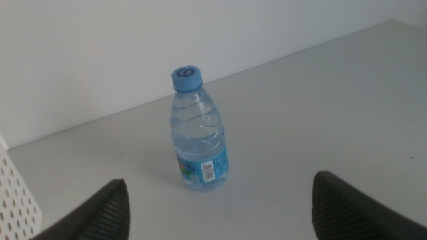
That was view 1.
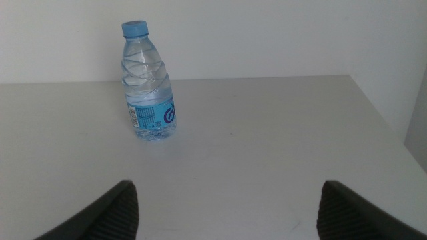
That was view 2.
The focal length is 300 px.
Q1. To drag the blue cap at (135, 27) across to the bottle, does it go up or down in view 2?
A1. down

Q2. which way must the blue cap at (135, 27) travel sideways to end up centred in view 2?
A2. right

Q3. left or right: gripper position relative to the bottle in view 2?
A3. right

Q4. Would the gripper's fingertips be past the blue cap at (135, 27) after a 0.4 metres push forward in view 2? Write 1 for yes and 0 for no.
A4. 1

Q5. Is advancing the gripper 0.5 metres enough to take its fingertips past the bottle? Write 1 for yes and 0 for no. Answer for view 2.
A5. 1

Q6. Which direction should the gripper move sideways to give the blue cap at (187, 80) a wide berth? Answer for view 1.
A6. right

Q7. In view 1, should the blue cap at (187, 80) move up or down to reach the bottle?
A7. down

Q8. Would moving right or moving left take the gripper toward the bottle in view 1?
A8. left

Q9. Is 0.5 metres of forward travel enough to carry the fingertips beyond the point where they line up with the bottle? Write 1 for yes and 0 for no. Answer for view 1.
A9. 1

